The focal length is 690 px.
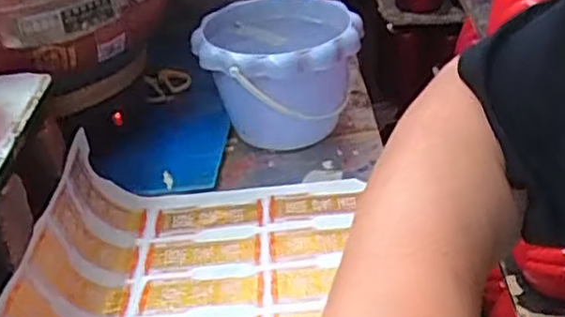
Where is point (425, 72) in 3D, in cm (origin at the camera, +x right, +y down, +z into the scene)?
(28.8, -17.3, 137.5)

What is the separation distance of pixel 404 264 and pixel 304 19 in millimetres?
504

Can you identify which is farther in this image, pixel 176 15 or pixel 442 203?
pixel 176 15

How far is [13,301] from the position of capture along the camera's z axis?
440 millimetres

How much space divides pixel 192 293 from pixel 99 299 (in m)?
0.070

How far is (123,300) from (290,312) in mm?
131

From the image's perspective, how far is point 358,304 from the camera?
0.848 feet

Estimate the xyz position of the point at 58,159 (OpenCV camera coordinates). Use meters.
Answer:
(-0.173, 0.001, 0.535)

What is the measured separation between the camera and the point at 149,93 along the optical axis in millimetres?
811

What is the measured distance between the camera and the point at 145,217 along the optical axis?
0.616m

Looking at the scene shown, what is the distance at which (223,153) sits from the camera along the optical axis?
70.8cm

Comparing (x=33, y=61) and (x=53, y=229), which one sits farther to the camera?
(x=33, y=61)

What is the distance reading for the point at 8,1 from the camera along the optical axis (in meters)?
0.527

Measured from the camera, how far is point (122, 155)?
2.161ft

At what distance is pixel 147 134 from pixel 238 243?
199mm

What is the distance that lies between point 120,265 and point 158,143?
0.169m

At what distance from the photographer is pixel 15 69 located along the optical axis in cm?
57.2

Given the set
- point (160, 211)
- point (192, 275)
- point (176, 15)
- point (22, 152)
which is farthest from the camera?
point (176, 15)

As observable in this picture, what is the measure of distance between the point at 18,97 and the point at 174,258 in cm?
17.3

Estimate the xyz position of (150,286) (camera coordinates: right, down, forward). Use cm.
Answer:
(-10.3, 10.0, 53.7)

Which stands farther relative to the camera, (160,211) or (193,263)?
(160,211)

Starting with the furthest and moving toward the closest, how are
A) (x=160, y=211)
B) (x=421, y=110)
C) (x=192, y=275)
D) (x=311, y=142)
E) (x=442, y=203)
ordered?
1. (x=311, y=142)
2. (x=160, y=211)
3. (x=192, y=275)
4. (x=421, y=110)
5. (x=442, y=203)

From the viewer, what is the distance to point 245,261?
1.813 ft
